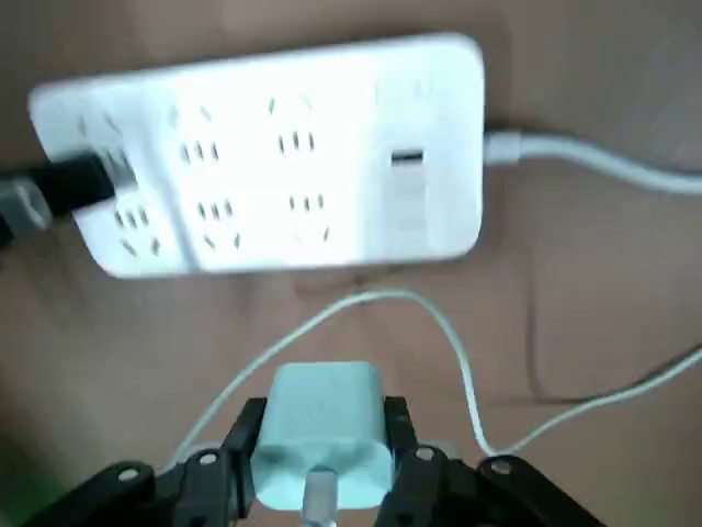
Q: Distance from the phone charger at (320, 434) to the power strip at (274, 155)?
A: 10.8 centimeters
B: 18.1 centimeters
A: A: 10.8 centimeters
Q: At what distance from the camera does point (100, 209) appear?
A: 9.6 centimeters
B: 4.9 centimeters
C: 19.1 centimeters
D: 2.5 centimeters
A: C: 19.1 centimeters
Q: From where the camera stands, is the phone charger at (320, 434) or the power strip at (274, 155) closer?
A: the phone charger
B: the power strip
A: A: the phone charger
Q: how much deeper in the frame is point (483, 365) than point (535, 261)
A: 5.8 centimeters
B: 3.3 centimeters
A: B: 3.3 centimeters
Q: Compute the depth of point (178, 211) in camera coordinates.
A: 18.8 centimeters
B: 12.2 centimeters
A: A: 18.8 centimeters
Q: For point (132, 220) and point (158, 493), which is farther from the camera?
A: point (132, 220)
B: point (158, 493)
A: A: point (132, 220)
Q: Point (483, 365) and point (535, 261): distance?
A: 7.1 centimeters
B: 3.3 centimeters
A: A: 7.1 centimeters
